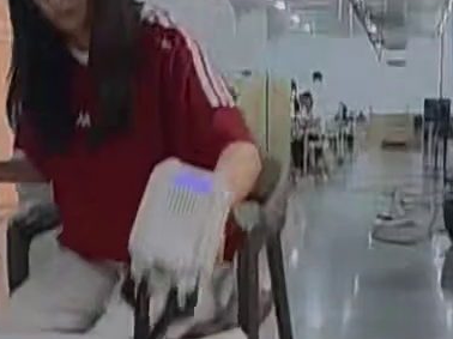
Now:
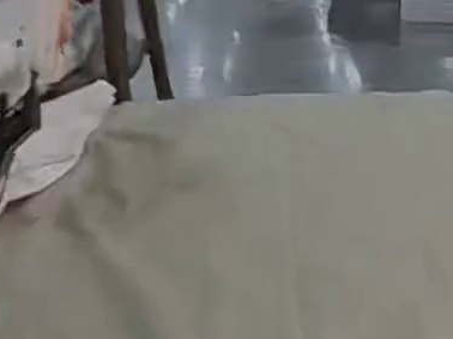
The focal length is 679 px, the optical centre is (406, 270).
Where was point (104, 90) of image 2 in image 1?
[238, 336]
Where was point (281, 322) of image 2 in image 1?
out of view
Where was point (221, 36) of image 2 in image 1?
[341, 285]
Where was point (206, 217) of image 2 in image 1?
out of view
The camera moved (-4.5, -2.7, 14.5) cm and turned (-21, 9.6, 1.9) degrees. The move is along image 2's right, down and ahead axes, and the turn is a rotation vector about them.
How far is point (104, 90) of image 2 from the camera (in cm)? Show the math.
Same point in image 1: (238, 336)
Lens distortion: too large to triangulate
Depth by eye ~ 77.1 cm
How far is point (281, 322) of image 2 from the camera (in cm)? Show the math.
Same point in image 1: out of view, so can't triangulate
Depth by eye ~ 45.4 cm
